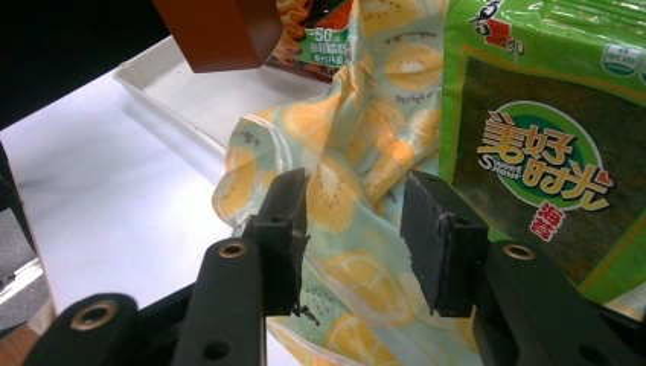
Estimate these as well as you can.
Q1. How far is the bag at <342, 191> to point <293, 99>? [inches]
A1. Close to 8.8 in.

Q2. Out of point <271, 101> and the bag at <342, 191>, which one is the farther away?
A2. The farther one is point <271, 101>.

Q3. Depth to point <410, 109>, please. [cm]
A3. 25.7 cm, roughly.

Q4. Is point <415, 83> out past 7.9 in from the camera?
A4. yes

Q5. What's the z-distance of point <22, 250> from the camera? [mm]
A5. 1210 mm from the camera.

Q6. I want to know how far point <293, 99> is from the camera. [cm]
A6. Close to 34.6 cm.

